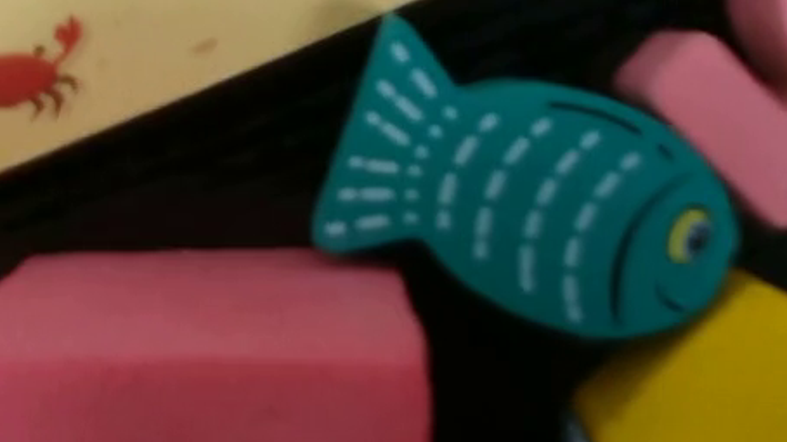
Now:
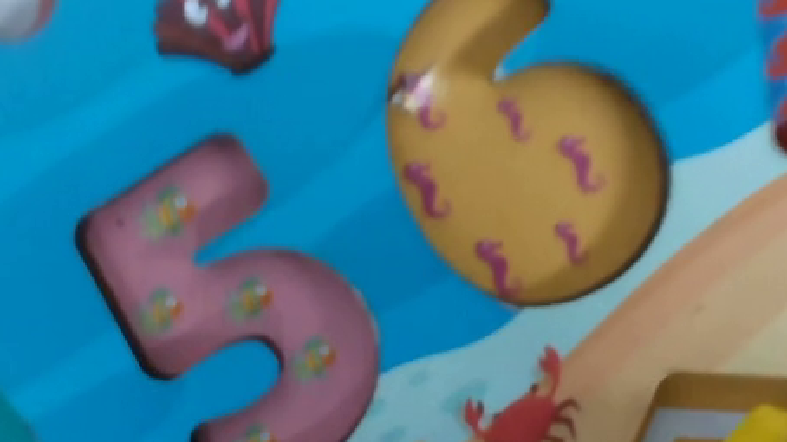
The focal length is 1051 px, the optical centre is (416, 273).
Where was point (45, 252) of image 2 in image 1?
out of view
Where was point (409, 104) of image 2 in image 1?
out of view
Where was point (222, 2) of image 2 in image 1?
out of view
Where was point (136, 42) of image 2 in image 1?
out of view
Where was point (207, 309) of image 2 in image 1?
out of view
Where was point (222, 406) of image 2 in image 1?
out of view
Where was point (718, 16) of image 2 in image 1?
out of view
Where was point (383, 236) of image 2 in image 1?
out of view
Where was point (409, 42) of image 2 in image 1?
out of view
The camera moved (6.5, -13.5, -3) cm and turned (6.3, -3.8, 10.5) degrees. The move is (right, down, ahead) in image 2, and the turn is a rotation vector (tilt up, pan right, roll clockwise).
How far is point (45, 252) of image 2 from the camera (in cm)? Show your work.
Same point in image 1: out of view, so can't triangulate
Estimated depth ≈ 11.2 cm
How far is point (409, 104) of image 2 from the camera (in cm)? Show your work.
Same point in image 1: out of view, so can't triangulate
Estimated depth ≈ 11.4 cm
